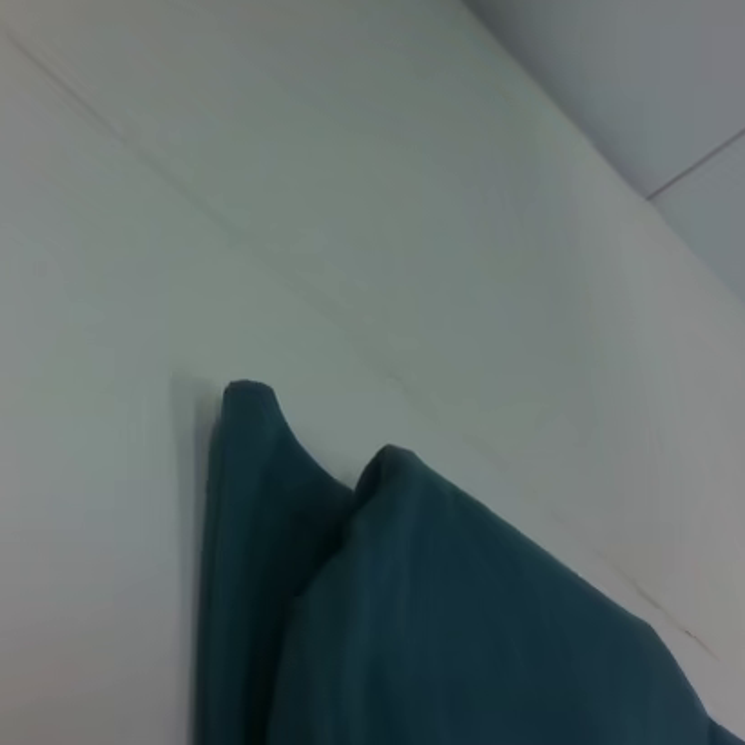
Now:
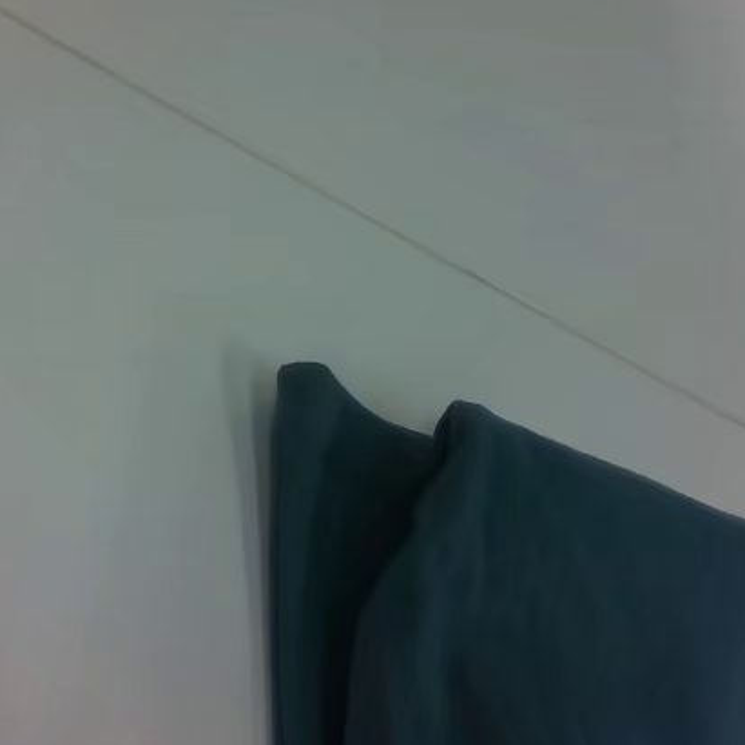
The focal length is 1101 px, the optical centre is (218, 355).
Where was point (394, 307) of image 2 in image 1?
[322, 376]
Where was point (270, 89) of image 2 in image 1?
[228, 168]
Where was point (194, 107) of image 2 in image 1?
[162, 160]
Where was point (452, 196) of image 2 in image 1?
[375, 302]
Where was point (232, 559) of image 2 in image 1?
[165, 548]
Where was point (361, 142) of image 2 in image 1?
[302, 234]
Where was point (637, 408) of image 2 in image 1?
[523, 524]
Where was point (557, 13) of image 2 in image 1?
[466, 188]
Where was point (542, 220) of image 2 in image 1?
[449, 345]
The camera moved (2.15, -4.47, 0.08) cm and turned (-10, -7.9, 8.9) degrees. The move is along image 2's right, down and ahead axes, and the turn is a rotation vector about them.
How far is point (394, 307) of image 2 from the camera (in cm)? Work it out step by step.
Same point in image 1: (322, 376)
Lens distortion: small
Without the rotation = (322, 376) rotated by (10, 7.9, -8.9) degrees = (467, 152)
Disparity in y = 152 - 307 = -155 px
Pixels from centre = 152 - 355 = -203 px
Depth = (focal length × move down - pixels from centre × move ahead) / disparity = (1101 × (-4.47) - (-203) × 0.08) / (-155) = (-4921.47 - (-16.24)) / (-155) = -4905.23 / (-155) = 31.6 cm
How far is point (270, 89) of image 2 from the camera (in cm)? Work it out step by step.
Same point in image 1: (228, 168)
Lens distortion: small
Without the rotation = (228, 168) rotated by (10, 7.9, -8.9) degrees = (338, -52)
Disparity in y = -52 - 89 = -141 px
Pixels from centre = -52 - 355 = -407 px
Depth = (focal length × move down - pixels from centre × move ahead) / disparity = (1101 × (-4.47) - (-407) × 0.08) / (-141) = (-4921.47 - (-32.56)) / (-141) = -4888.91 / (-141) = 34.7 cm
